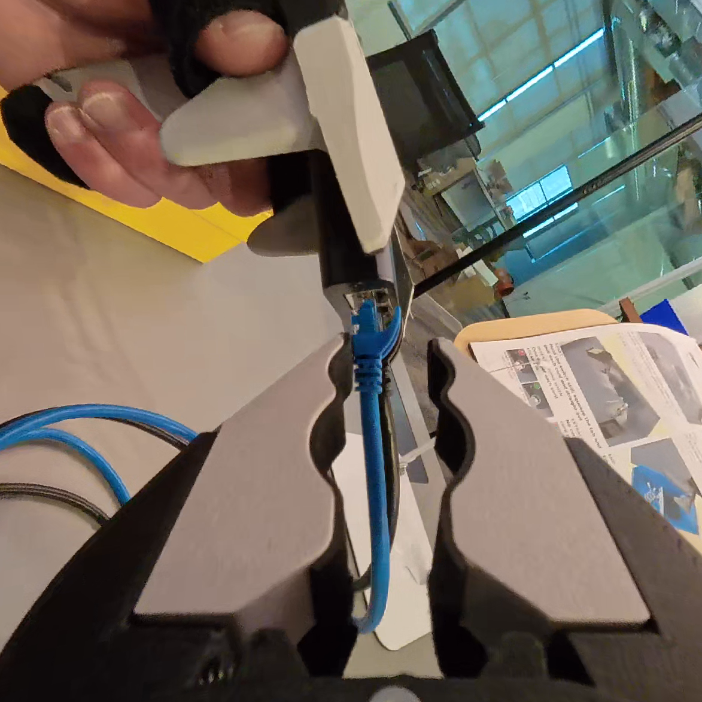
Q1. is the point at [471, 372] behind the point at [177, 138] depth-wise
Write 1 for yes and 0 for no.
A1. 0

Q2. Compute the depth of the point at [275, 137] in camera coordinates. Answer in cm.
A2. approximately 12.8 centimeters

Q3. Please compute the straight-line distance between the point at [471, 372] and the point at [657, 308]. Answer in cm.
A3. approximately 182.2 centimeters

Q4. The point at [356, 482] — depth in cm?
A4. approximately 51.8 centimeters

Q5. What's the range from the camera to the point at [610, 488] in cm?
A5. approximately 7.7 centimeters

